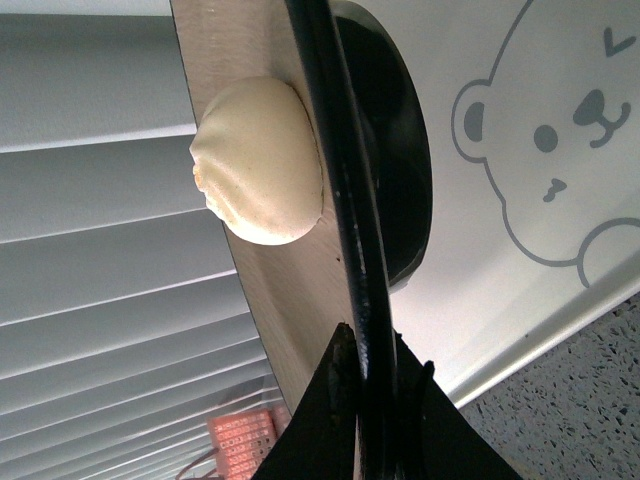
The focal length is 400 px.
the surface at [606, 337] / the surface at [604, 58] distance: 0.09 meters
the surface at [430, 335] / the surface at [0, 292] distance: 0.53 meters
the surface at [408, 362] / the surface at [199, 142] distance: 0.10 meters
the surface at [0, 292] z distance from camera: 0.49 meters
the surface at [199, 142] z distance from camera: 0.13 meters
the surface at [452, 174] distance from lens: 0.19 meters
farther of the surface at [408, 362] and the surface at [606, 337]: the surface at [606, 337]
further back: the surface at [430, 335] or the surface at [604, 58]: the surface at [430, 335]
